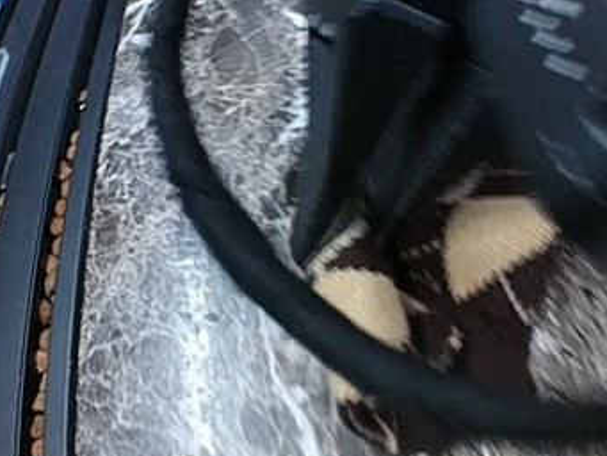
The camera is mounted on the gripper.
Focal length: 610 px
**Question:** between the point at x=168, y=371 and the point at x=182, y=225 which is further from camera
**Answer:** The point at x=182, y=225 is more distant.

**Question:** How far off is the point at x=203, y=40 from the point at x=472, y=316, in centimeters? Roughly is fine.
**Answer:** About 16 cm, straight-line.

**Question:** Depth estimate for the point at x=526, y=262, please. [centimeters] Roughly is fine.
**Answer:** It's roughly 17 cm from the lens.

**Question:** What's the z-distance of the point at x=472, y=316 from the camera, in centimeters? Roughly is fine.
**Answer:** It's 17 cm away.

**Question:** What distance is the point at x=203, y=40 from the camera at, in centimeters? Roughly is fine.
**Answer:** Somewhere near 25 cm.

